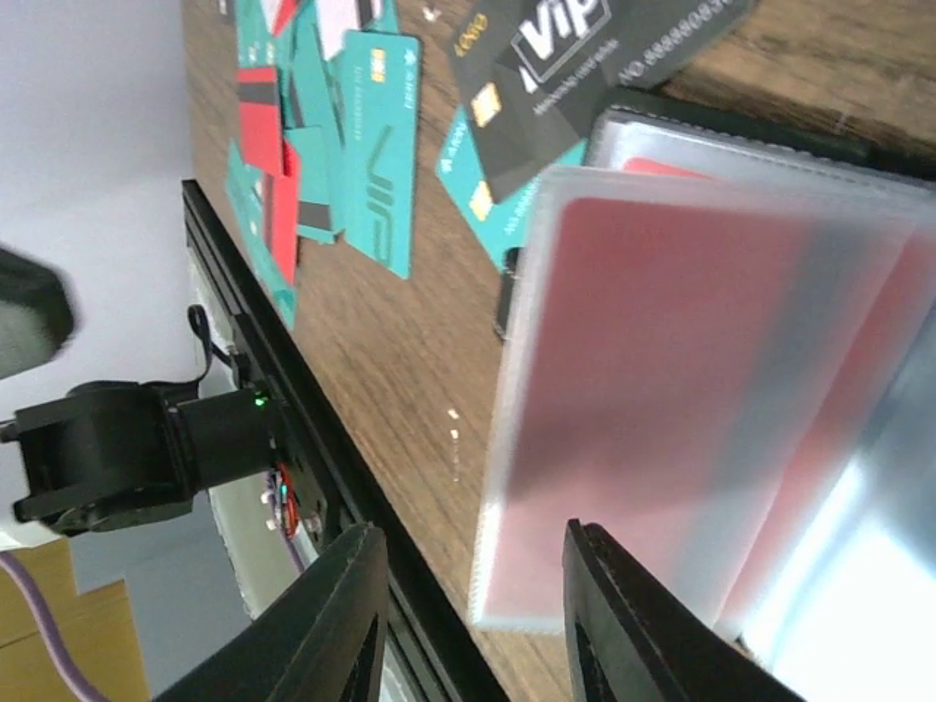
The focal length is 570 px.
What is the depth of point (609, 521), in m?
0.10
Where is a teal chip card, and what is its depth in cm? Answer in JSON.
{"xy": [378, 62], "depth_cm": 20.8}
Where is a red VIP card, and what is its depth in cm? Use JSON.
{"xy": [258, 87], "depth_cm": 31.4}
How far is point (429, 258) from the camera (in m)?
0.21
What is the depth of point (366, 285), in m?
0.26
